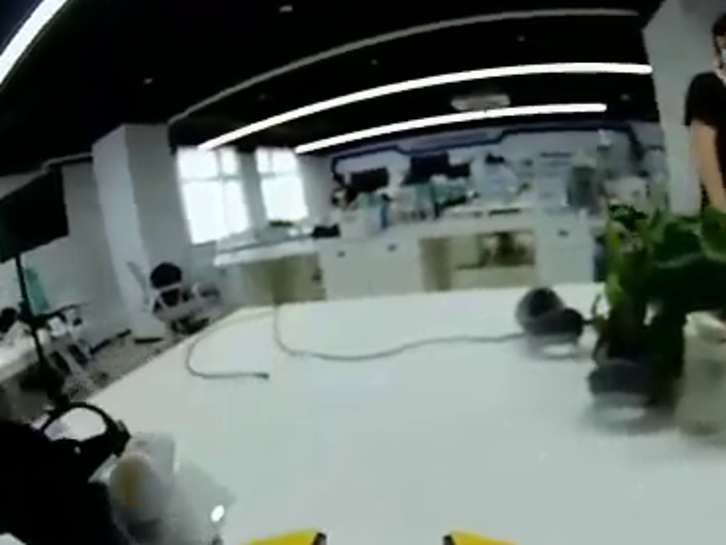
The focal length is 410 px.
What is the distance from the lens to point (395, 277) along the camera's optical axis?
2887 millimetres

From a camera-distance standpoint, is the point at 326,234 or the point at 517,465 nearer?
the point at 517,465

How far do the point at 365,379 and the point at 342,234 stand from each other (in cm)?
256.8

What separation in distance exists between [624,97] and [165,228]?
5230 mm

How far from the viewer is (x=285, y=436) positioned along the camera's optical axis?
56.1 centimetres

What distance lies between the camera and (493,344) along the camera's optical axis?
30.10 inches

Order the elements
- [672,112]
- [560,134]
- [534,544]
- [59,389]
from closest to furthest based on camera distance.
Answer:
[534,544] → [59,389] → [672,112] → [560,134]

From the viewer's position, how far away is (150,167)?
154.26 inches

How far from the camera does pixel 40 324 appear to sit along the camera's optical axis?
5.333 ft

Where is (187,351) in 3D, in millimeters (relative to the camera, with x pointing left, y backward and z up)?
(489, -1066, -208)

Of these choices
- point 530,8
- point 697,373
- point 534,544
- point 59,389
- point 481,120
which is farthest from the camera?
point 481,120

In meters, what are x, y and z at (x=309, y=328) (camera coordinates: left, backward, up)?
(0.142, -1.075, -0.145)

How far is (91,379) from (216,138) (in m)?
3.619

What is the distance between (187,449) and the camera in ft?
1.820

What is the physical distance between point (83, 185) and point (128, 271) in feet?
3.990

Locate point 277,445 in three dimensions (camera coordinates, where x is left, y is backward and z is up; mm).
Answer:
(122, -538, -241)

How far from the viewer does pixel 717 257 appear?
0.374 m

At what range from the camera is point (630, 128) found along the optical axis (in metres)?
3.655

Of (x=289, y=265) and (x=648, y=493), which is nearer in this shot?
(x=648, y=493)

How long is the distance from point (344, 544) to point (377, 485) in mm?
94

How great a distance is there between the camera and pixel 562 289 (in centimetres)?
104.6

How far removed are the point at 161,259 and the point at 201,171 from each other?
1.289 meters
